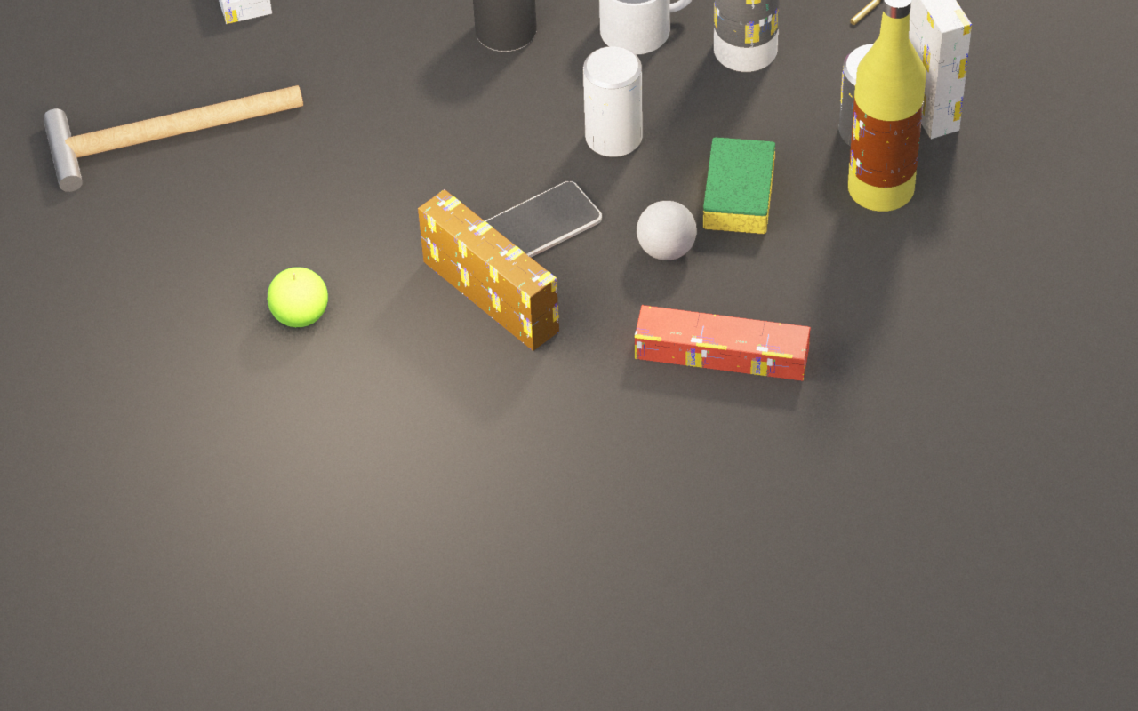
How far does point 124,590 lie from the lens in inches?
115.39

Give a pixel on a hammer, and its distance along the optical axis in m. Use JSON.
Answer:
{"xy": [153, 129], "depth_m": 3.304}

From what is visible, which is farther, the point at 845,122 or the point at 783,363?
the point at 845,122

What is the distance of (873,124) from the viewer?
3118mm

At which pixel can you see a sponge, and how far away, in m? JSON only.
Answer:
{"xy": [739, 185], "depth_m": 3.206}

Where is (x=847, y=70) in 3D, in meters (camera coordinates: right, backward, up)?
(0.316, -3.211, 0.323)

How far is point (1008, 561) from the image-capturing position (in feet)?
9.589

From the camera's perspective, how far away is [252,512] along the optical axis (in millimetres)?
2988

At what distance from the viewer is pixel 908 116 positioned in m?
3.108

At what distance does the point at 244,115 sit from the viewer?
332.5 centimetres

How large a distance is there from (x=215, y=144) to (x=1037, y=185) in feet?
3.127

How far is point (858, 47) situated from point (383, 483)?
75.3cm

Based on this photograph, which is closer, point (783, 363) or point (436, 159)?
point (783, 363)

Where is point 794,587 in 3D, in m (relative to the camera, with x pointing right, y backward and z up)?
(0.231, -2.910, -0.239)

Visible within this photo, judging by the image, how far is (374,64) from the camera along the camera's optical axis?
11.123 feet

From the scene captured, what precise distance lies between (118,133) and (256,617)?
27.07 inches

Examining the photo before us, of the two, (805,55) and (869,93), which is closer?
(869,93)

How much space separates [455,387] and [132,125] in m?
0.537

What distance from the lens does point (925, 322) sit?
3122 millimetres
